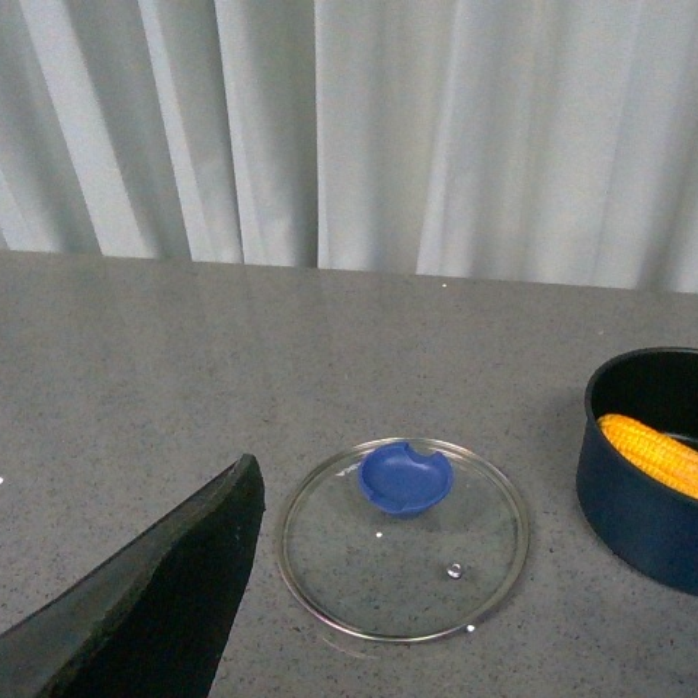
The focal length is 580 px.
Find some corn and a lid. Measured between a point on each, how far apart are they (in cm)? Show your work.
Corn: pixel (665, 458), depth ≈ 38.6 cm
Lid: pixel (394, 578), depth ≈ 36.3 cm
Difference across the image ≈ 19.2 cm
Depth difference = 38.6 - 36.3 = 2.3 cm
Straight-line distance = √(difference across the image² + depth difference²) = √(19.2² + 2.3²) = 19.3 cm
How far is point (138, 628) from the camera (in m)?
0.07
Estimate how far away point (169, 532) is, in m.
0.08
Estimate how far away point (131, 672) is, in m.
0.07
